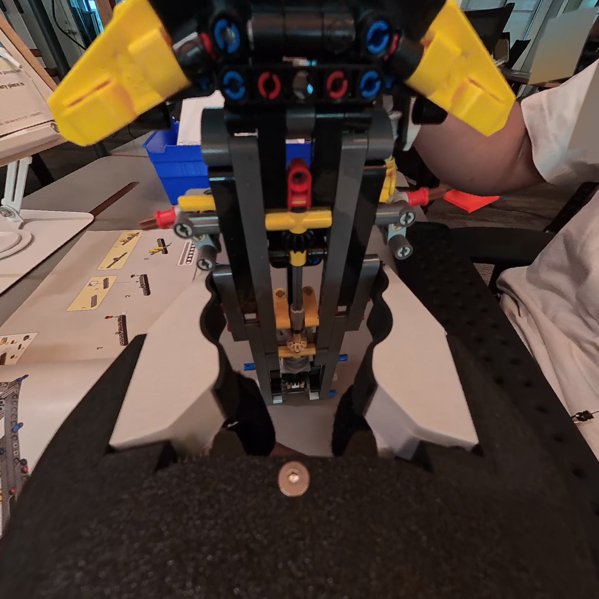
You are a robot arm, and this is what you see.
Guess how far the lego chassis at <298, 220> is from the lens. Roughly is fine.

about 9 centimetres

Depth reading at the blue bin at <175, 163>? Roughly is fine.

about 43 centimetres

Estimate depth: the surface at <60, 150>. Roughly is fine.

about 282 centimetres

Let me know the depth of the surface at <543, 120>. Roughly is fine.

about 31 centimetres

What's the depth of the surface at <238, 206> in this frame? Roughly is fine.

about 8 centimetres

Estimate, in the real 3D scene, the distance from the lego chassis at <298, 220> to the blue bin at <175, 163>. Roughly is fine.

about 44 centimetres

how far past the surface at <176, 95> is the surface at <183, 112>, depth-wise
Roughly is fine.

about 46 centimetres

